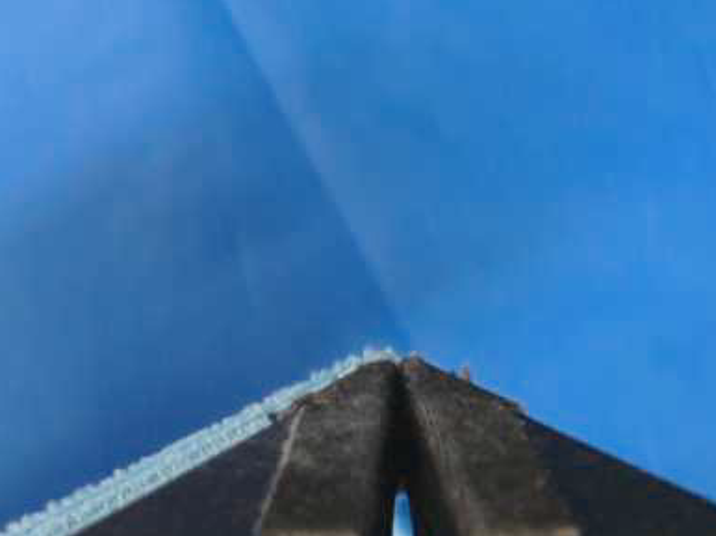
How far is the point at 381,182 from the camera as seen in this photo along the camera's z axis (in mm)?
347

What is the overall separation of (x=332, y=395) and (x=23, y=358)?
0.704 feet

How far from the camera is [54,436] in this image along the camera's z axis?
0.321 metres

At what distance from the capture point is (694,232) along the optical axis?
34.5cm

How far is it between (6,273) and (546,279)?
0.150 m

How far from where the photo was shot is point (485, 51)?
0.361 meters

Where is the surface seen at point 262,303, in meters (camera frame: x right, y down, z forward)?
(-0.026, 0.010, 0.335)

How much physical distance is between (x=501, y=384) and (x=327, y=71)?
10.6 centimetres

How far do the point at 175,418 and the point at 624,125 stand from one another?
0.155m

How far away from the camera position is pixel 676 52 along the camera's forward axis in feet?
1.190

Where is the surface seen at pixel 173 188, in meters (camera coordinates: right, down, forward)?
(-0.052, -0.023, 0.345)

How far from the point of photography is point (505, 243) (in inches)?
13.49

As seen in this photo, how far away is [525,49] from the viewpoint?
14.25 inches

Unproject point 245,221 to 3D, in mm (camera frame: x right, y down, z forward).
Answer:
(-32, -13, 342)

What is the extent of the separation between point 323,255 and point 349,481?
0.788 ft

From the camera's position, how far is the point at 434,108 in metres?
0.355

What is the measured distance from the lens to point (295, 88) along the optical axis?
0.356m
